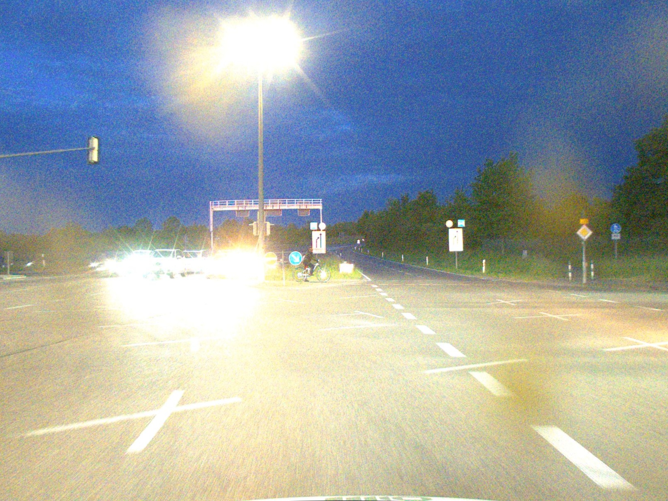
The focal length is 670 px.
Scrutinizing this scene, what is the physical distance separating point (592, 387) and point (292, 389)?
11.6ft

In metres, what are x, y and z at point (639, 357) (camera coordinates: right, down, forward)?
(4.71, 1.58, 10.35)

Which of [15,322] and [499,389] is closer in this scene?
[499,389]

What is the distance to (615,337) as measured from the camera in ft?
42.0

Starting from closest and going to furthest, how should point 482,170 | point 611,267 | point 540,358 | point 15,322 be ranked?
point 540,358 < point 15,322 < point 611,267 < point 482,170

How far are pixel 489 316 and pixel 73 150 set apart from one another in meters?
23.4

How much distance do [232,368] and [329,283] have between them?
75.9 ft

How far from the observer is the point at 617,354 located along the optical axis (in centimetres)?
1062

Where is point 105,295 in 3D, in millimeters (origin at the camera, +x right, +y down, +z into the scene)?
(-8252, 1550, 24519)

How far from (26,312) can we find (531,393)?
1421 centimetres

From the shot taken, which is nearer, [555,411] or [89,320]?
[555,411]

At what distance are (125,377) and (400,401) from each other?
11.5ft

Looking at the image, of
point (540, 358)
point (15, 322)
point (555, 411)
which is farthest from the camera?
point (15, 322)

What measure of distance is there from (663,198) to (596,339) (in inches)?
1524

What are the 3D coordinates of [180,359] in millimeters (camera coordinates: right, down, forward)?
(-2205, 1490, 9694)

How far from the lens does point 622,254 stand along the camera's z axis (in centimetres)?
4832

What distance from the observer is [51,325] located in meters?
14.3

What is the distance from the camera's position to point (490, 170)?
196 feet

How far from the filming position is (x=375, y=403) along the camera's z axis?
699 centimetres

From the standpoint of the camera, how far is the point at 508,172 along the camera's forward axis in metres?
58.9

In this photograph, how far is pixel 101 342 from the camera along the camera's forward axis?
1153 centimetres

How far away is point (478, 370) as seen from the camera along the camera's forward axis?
9.04 metres
